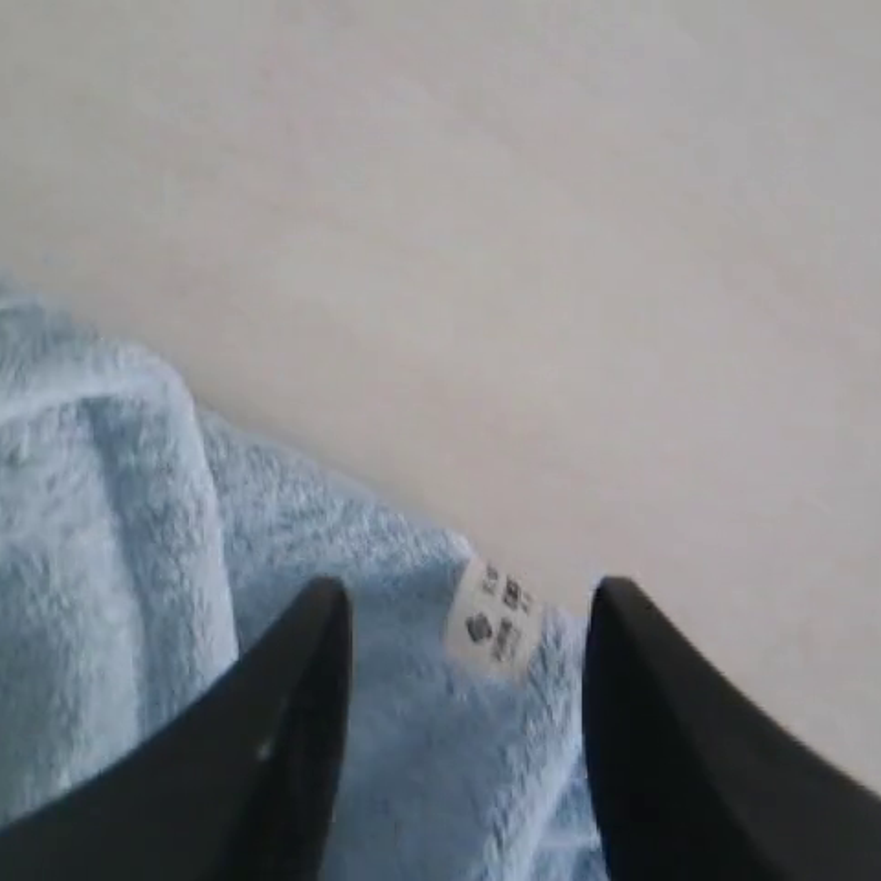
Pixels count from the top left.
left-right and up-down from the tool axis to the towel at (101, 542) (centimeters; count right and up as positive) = -8.0, -2.4
